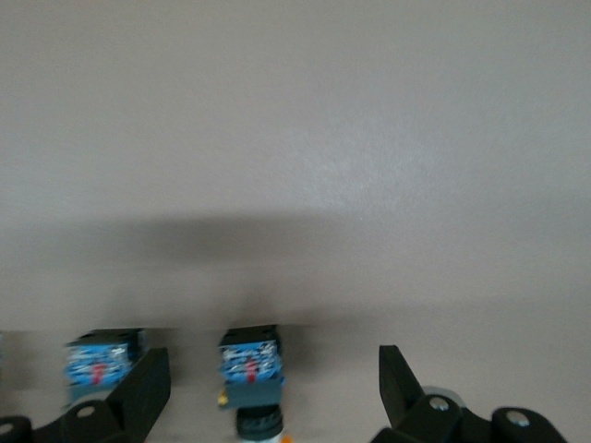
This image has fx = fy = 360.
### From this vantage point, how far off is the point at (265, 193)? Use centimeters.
22.9 cm

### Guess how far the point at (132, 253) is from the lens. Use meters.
0.231 m

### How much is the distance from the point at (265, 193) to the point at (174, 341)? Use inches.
4.5 in

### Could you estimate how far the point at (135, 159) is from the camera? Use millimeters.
227 mm

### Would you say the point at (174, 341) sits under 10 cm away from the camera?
No

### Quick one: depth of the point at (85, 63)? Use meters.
0.222 m

